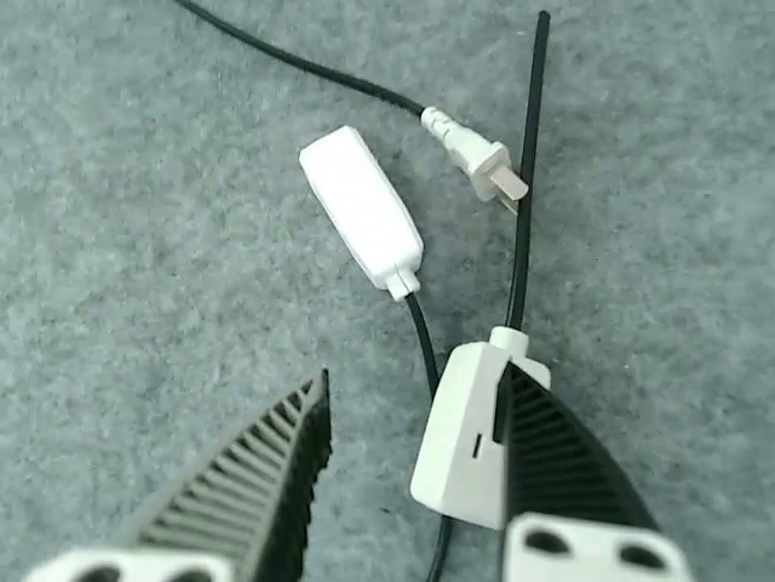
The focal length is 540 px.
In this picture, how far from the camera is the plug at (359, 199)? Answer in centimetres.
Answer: 17.2 cm
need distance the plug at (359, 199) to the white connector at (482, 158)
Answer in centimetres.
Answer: 4.3 cm
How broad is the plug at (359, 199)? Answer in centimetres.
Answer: 2.1 cm
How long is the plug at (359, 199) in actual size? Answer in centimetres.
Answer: 5.7 cm
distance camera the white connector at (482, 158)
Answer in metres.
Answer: 0.179 m
